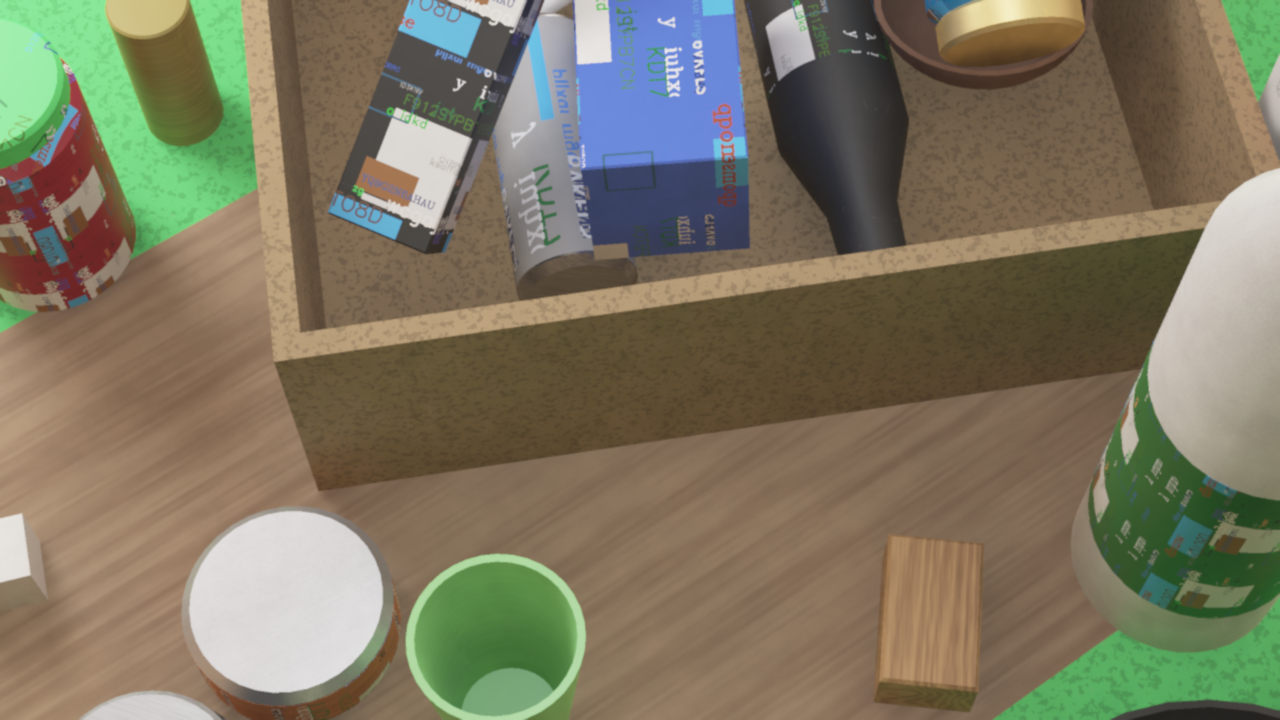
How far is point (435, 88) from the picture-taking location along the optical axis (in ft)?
2.78

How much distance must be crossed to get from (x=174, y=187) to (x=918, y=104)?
1.142ft

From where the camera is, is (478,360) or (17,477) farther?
(17,477)

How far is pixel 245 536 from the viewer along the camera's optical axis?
850 mm

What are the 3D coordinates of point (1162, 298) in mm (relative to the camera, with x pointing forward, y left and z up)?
(865, -215, 25)

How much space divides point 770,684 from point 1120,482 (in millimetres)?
167

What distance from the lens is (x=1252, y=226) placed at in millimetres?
660

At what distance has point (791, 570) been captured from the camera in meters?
0.88

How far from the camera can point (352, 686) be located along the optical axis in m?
0.83

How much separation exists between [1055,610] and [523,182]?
0.29 m

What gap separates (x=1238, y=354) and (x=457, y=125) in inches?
13.10

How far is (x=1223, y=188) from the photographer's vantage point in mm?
866

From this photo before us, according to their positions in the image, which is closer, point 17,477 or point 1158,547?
point 1158,547

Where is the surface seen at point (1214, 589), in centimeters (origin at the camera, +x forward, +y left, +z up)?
(80.0, -21.9, -8.7)

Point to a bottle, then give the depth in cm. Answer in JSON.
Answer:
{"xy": [836, 112], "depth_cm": 91.4}

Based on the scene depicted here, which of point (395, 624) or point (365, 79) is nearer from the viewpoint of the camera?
point (395, 624)

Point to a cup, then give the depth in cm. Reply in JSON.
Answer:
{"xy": [497, 641], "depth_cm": 83.5}

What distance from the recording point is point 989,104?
985mm

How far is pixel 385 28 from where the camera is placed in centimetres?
100.6
